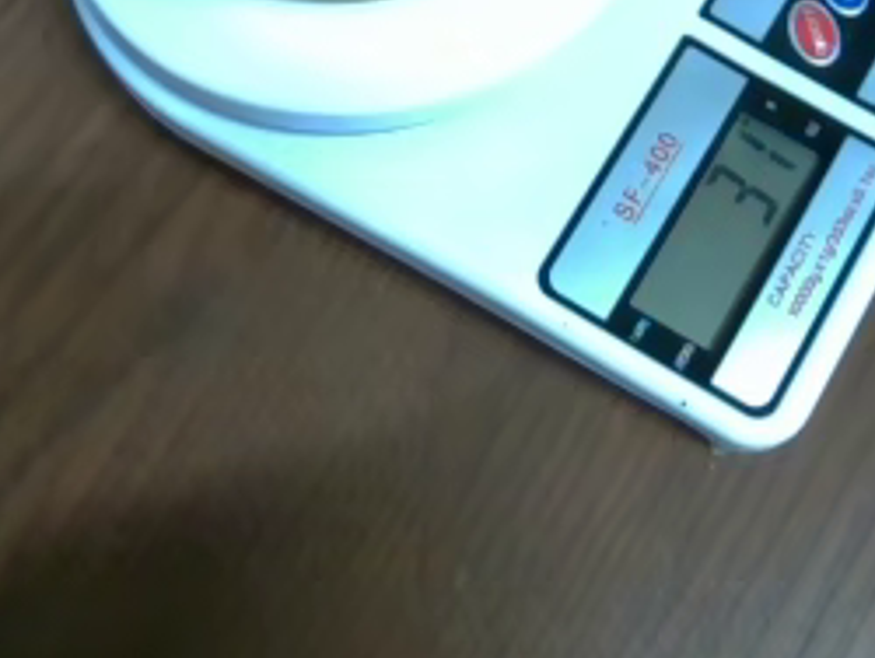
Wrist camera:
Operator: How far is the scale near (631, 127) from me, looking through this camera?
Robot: 247 millimeters
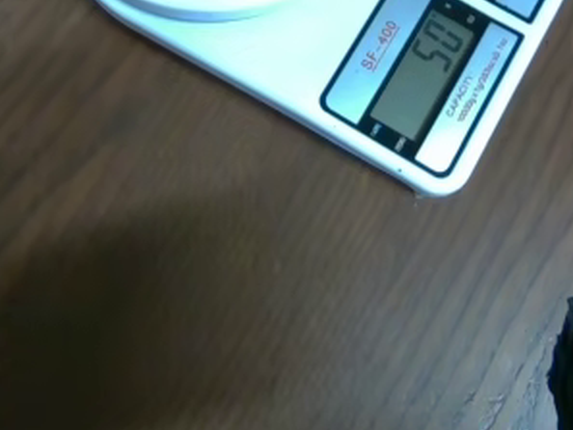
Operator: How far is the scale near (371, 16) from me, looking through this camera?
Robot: 247 millimeters
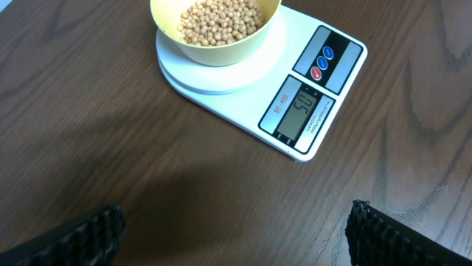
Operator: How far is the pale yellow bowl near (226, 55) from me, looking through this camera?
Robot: 214 millimeters
